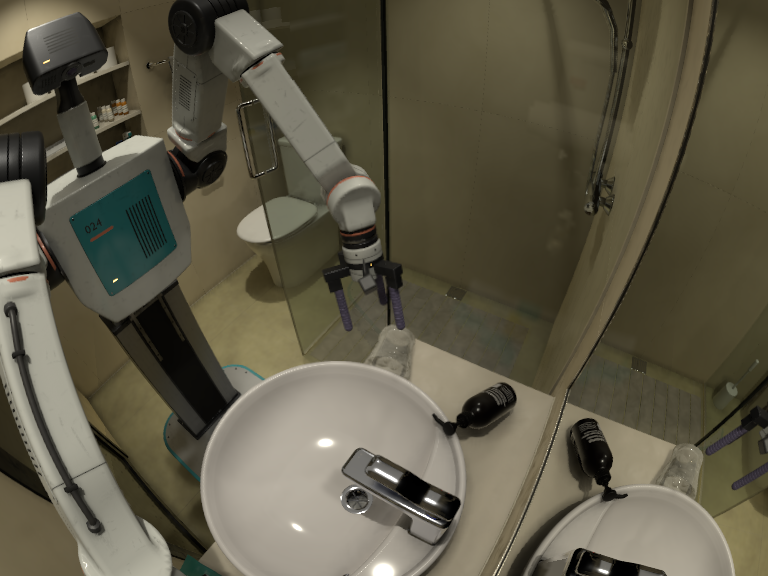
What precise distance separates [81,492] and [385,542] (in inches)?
17.67

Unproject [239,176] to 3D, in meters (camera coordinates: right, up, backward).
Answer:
(-0.894, 0.690, -2.110)

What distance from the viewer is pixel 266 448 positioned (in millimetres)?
671

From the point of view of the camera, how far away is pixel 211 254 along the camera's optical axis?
7.012ft

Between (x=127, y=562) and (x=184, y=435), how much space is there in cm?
122.6

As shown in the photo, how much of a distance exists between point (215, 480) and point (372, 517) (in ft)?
0.974

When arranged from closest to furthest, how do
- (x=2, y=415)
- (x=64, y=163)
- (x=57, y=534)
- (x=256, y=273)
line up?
(x=57, y=534) < (x=2, y=415) < (x=64, y=163) < (x=256, y=273)

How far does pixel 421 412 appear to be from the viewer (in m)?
0.677

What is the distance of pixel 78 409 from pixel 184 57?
0.552 meters

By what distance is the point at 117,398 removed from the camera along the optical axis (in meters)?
1.597

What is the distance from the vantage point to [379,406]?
73.0 centimetres

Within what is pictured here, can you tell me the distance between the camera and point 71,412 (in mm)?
210

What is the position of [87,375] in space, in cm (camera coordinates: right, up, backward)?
(-162.8, -48.1, -154.4)

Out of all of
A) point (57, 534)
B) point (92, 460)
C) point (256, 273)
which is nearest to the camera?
point (92, 460)

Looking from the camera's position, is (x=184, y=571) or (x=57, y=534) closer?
(x=57, y=534)

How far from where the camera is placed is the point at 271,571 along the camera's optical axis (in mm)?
458

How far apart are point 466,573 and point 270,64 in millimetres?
863

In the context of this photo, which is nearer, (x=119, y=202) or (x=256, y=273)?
(x=119, y=202)

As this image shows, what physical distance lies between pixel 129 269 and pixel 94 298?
0.097 metres

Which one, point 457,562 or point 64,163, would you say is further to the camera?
point 64,163

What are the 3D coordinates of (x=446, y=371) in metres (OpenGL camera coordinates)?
(0.141, -0.189, -0.816)

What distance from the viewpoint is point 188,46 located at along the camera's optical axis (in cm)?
43.0

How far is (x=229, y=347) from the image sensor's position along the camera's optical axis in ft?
6.176
